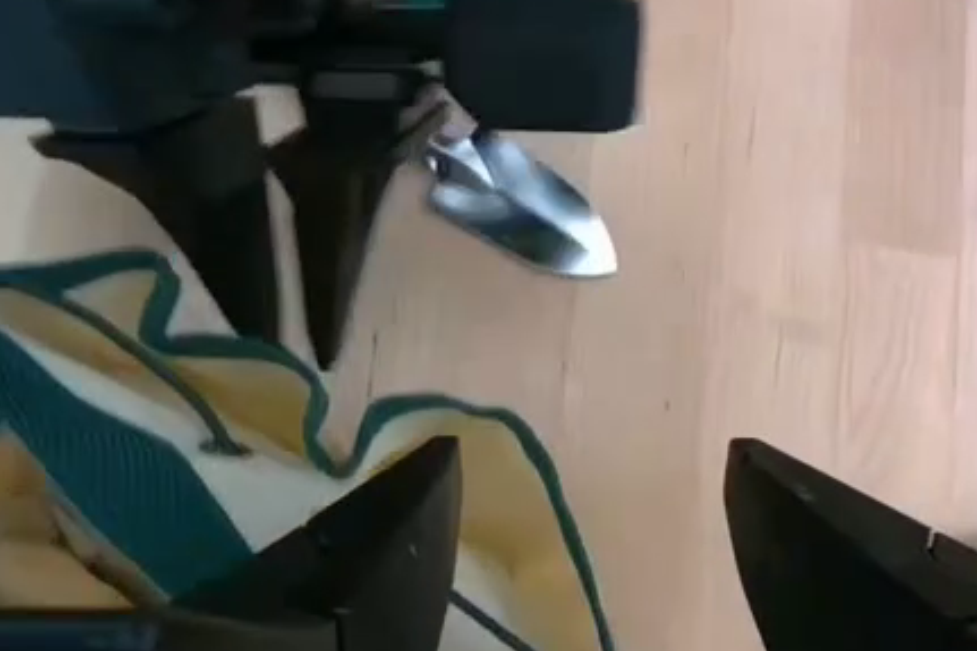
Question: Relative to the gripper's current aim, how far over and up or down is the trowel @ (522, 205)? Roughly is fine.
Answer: 11 millimetres left; 11 millimetres up

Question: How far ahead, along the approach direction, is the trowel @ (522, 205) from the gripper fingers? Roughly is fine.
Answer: 165 millimetres

